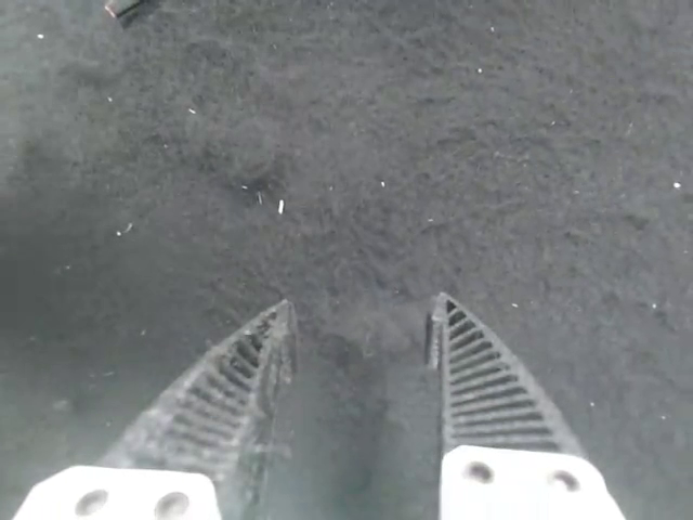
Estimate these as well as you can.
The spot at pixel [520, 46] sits 178 millimetres from the camera.
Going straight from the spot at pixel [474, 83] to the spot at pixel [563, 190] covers 48 millimetres.
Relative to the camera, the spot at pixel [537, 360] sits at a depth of 162 millimetres.
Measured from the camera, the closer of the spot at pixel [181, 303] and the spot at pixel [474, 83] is the spot at pixel [181, 303].
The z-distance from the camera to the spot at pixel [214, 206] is 154 millimetres.
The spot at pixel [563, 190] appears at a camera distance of 173 millimetres.
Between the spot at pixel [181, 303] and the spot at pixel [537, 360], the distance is 115 millimetres.
